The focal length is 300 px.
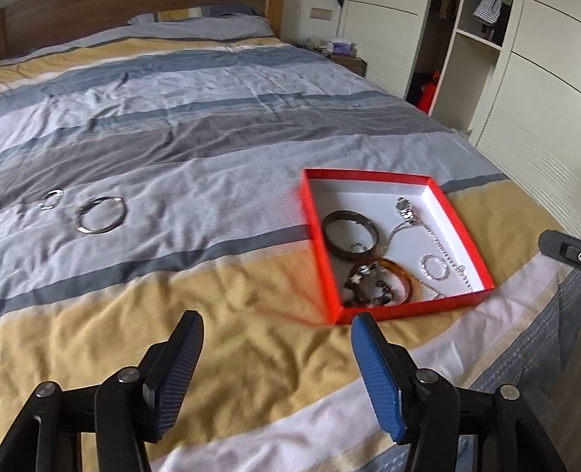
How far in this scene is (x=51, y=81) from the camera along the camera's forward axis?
0.77 meters

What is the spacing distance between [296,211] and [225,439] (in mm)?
276

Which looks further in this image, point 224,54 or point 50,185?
point 224,54

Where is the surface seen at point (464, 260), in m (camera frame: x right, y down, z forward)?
(0.235, 0.033, 0.354)

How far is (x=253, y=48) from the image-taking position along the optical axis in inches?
45.49

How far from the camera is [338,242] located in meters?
0.36

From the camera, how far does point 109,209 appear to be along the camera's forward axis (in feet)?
1.12

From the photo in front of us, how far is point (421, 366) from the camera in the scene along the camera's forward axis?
245 mm

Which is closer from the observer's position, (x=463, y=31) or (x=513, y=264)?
(x=513, y=264)

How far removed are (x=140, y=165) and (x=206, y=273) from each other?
0.787ft

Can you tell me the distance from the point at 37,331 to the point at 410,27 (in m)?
1.92

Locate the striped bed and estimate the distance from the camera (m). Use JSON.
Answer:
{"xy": [174, 112], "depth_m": 0.574}

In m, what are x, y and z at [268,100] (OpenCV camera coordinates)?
(-0.051, -0.325, 0.662)

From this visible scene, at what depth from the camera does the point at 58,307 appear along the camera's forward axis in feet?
0.76

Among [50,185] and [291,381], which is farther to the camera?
[50,185]

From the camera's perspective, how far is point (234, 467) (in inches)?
6.68

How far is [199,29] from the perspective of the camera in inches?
47.98

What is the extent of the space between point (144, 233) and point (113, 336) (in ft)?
0.45
